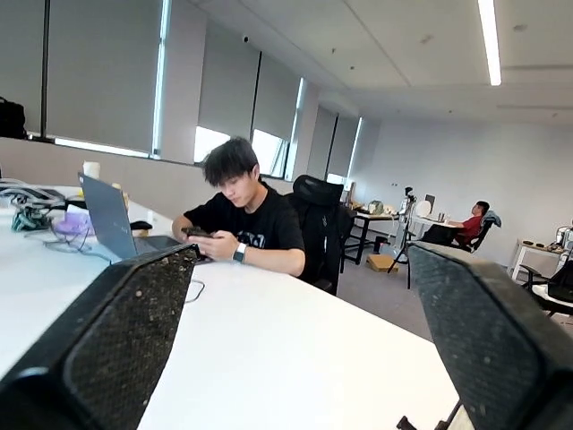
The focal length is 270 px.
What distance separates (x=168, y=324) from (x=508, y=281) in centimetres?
9.0

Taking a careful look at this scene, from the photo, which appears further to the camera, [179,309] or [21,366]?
[179,309]

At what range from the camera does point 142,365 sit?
67 mm

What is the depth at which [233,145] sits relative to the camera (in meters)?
0.92

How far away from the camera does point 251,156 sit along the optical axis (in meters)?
0.94

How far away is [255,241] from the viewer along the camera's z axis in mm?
1056

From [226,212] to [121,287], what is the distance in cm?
107.9

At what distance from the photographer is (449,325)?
0.07 m

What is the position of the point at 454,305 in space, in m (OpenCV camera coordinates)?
(0.042, 0.019, 0.072)

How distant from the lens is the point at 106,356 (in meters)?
0.06

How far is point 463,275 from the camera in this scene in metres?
0.07

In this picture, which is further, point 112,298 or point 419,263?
point 419,263

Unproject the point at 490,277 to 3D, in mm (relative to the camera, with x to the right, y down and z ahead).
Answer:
(46, 11, 64)

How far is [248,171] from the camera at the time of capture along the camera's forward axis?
0.93m

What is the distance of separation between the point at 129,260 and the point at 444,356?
91mm

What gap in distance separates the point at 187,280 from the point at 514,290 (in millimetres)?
92

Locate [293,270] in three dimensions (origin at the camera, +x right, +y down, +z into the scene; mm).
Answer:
(-2, 134, 959)

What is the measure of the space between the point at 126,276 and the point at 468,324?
84 mm

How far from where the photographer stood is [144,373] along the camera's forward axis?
0.07 meters

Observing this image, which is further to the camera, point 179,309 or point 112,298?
point 179,309
